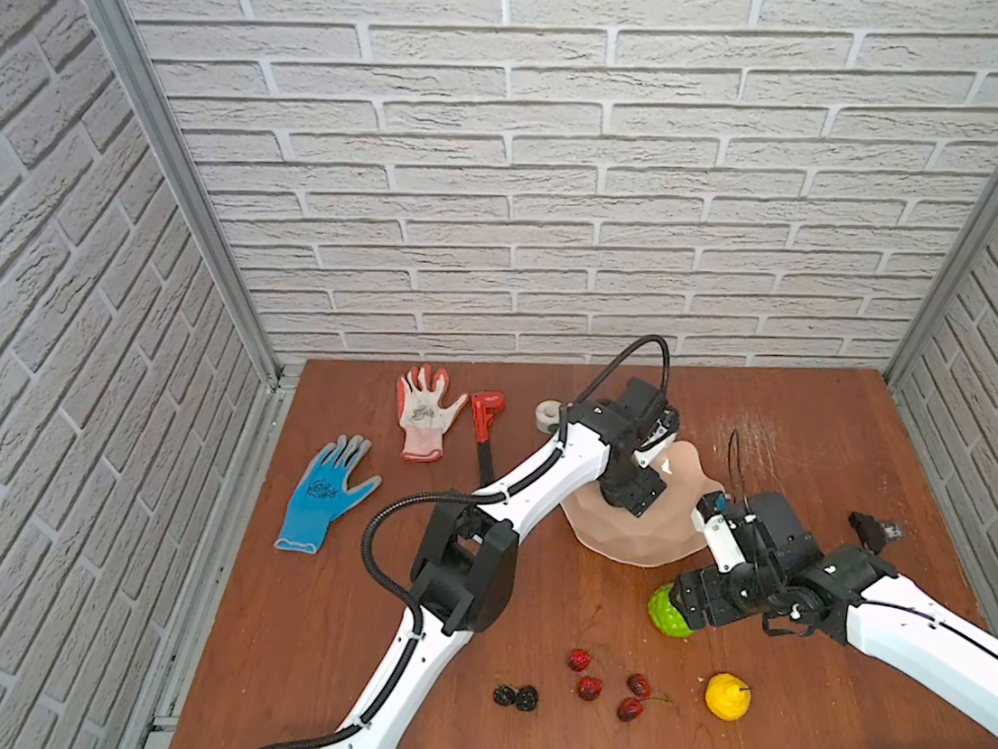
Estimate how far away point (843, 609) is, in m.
0.57
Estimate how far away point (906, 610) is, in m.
0.54
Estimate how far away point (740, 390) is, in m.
1.23
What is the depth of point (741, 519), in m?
0.67
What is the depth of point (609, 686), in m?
0.87
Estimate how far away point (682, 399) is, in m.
1.22
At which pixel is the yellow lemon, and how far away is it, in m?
(728, 697), 0.818 m
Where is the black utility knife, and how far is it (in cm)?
(872, 534), 101.5 cm
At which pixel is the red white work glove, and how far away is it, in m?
(425, 413), 1.161 m
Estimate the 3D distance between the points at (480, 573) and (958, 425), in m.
0.91
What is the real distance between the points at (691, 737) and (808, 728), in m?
0.15
